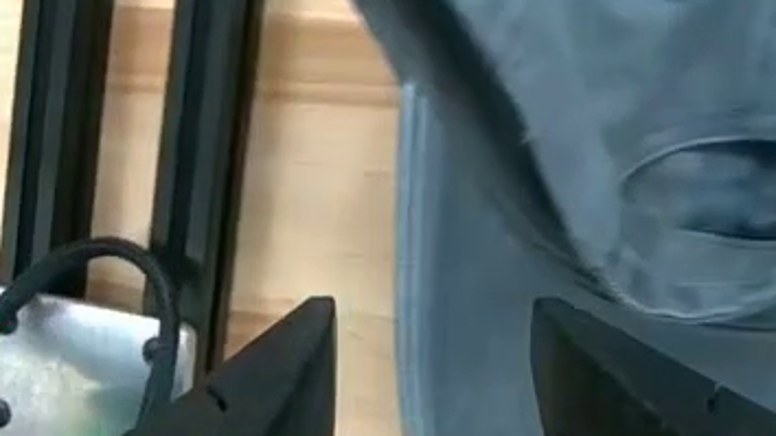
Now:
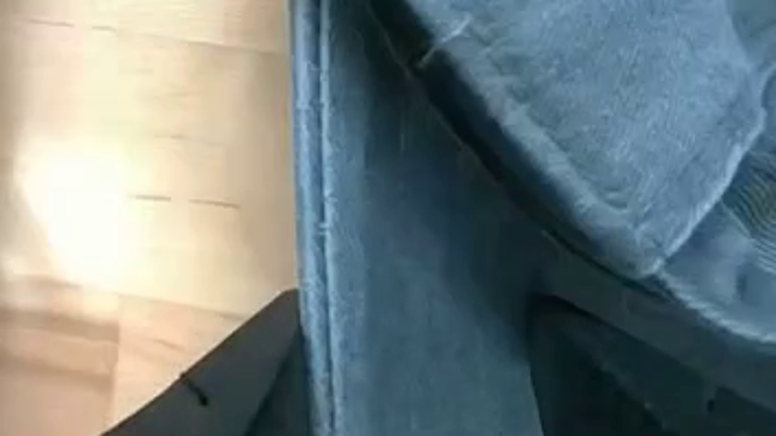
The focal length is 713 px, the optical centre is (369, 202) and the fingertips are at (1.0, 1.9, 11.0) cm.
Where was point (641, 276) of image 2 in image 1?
[591, 267]
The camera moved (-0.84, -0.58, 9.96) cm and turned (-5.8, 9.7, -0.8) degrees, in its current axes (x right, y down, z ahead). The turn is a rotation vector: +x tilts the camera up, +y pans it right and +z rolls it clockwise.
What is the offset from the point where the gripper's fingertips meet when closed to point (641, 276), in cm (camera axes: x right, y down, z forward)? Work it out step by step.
In image 1: (591, 267)
Lens distortion: small
Without the rotation = (591, 267) rotated by (5.8, -9.7, 0.8) degrees = (463, 196)
Disparity in x = 463 − 641 = -178 px
Pixels from centre = 463 − 369 = 94 px
Depth = (focal length × move right − pixels from centre × move ahead) ÷ disparity = (713 × (-0.84) − 94 × 9.96) ÷ (-178) = (-598.92 − 936.24) ÷ (-178) = -1535.16 ÷ (-178) = 8.6 cm
Right of the camera = (x − centre x) × depth ÷ focal length = (641 − 369) × 8.6 ÷ 713 = 3.3 cm
Down from the camera = (y − centre y) × depth ÷ focal length = (276 − 202) × 8.6 ÷ 713 = 0.9 cm
Offset = (right, down, depth) − fingertips = (3.3, 0.9, 8.6) − (1.0, 1.9, 11.0) = (2.3, -1.0, -2.4) cm
If I closed now, would that point be between the fingertips? maybe
